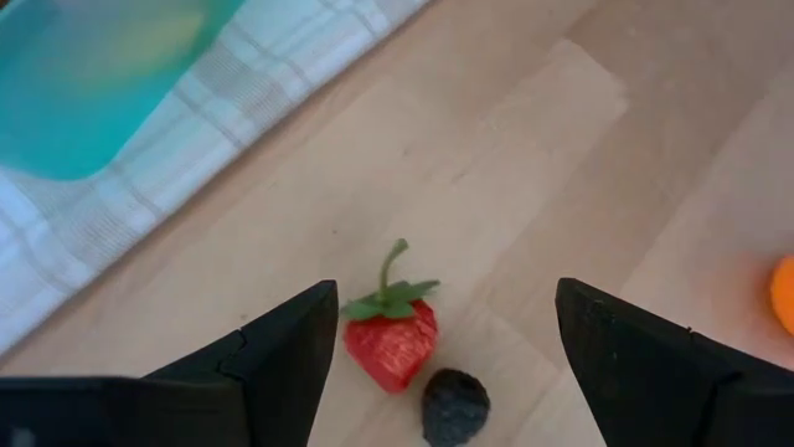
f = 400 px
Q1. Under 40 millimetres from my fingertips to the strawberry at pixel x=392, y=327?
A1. yes

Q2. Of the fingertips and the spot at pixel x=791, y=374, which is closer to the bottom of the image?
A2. the spot at pixel x=791, y=374

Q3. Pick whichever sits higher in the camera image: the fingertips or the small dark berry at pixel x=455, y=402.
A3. the fingertips

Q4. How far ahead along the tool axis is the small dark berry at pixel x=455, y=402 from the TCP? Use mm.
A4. 12

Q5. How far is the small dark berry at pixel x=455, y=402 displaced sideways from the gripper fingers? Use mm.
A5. 9 right

